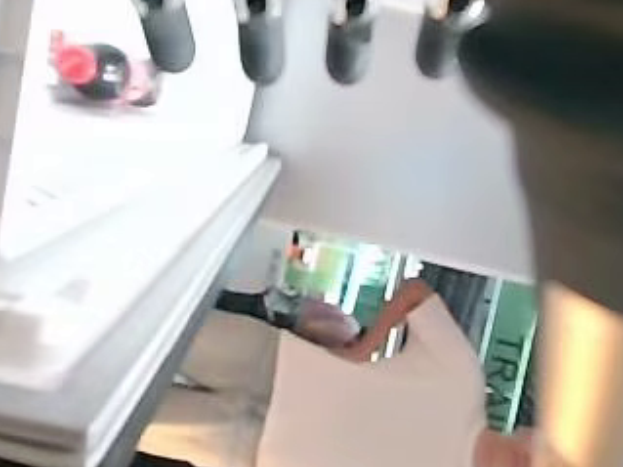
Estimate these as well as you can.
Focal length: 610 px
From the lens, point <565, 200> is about 6.9 cm away.
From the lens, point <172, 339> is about 29.3 cm away.
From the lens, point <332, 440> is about 141.9 cm away.
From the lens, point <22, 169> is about 25.6 cm away.
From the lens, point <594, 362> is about 8.0 cm away.
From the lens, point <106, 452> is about 19.8 cm away.
